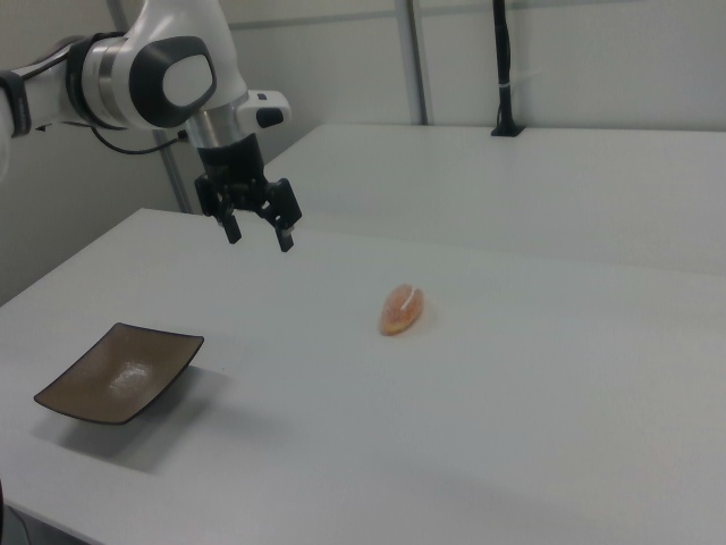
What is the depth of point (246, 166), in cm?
85.6
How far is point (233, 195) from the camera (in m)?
0.905
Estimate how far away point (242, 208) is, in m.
0.914
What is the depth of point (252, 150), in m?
0.858
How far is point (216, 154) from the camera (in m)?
0.839
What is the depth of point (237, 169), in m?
0.853
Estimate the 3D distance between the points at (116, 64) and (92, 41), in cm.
7.5
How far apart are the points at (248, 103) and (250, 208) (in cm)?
14.1
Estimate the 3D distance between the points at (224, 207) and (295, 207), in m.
0.103
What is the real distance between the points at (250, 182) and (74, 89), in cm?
23.1
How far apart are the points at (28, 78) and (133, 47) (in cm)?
11.4
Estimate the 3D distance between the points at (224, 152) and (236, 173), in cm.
3.0
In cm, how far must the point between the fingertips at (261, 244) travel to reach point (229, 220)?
5.6
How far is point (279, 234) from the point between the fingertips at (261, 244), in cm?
5.9
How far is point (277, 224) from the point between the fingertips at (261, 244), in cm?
7.2
